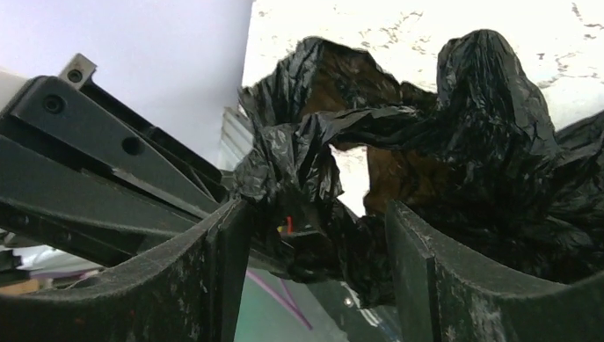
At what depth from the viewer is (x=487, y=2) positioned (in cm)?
27.9

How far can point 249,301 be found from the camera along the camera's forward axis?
72.7cm

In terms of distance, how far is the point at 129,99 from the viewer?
689 millimetres

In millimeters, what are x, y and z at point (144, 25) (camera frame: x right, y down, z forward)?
(-260, -243, 643)

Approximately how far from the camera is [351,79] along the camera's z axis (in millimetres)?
149

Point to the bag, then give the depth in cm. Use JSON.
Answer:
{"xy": [518, 149], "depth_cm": 16.2}

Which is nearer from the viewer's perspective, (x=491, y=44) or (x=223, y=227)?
(x=223, y=227)

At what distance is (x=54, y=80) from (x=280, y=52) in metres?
0.442

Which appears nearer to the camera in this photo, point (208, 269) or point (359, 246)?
point (208, 269)

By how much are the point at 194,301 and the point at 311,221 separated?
59 millimetres

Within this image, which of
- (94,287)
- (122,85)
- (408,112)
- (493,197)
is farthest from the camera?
(122,85)

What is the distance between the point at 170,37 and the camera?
0.670 metres

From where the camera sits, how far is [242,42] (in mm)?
731

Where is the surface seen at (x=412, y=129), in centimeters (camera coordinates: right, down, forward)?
(4.4, -1.6, 14.7)

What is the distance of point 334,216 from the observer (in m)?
0.141

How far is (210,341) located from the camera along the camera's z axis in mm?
102

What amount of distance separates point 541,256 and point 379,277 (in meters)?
0.097

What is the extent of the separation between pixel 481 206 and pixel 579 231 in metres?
0.063
